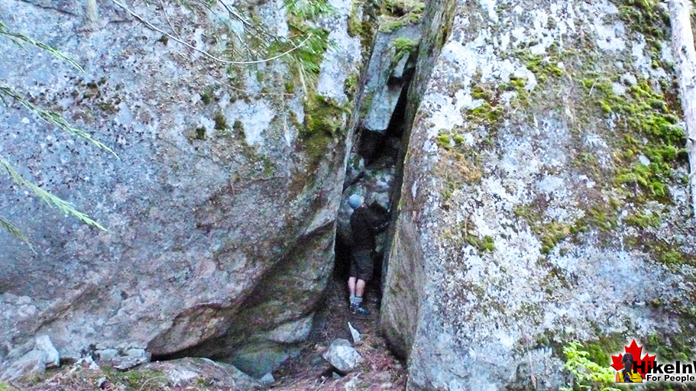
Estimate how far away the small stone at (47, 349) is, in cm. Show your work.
Edges: (39, 336), (56, 366)
Physical size ≈ 27.7 cm
Apparent size = sqrt((56 - 39)^2 + (366 - 336)^2) = 34 px
Focal length ≈ 550 px
Distance from the camera = focal length * physical size / apparent size = 550 * 27.7 / 34 = 448.1 cm
